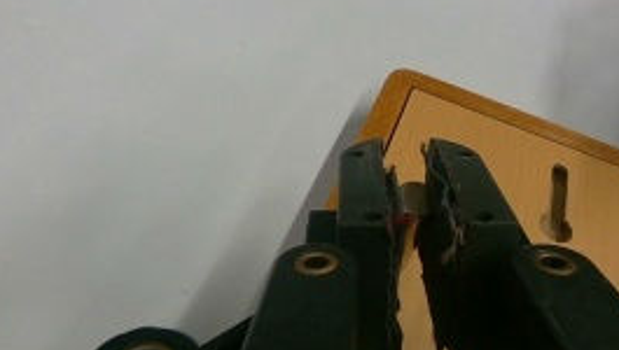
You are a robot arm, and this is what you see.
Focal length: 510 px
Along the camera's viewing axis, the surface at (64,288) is 133 mm out.
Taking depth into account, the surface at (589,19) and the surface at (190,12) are 201 mm apart.
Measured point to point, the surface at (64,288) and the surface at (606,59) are 244 mm apart.
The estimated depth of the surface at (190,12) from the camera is 203 mm.
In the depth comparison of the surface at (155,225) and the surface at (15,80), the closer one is the surface at (155,225).
